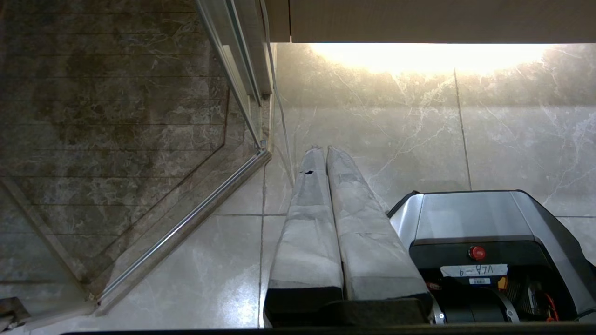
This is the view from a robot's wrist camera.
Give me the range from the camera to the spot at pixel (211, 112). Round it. Depth: 79 cm.
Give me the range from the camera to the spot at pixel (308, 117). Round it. Depth: 79 cm.
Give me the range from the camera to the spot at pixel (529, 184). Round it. Depth: 72 cm.
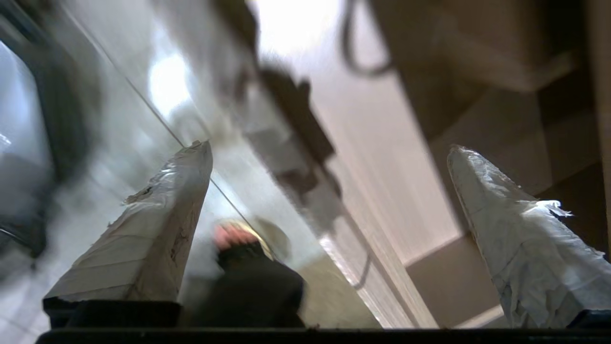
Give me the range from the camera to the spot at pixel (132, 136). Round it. Depth: 58 cm.
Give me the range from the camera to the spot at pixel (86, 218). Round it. Depth: 63 cm.
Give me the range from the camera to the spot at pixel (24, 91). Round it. Depth: 34 cm.
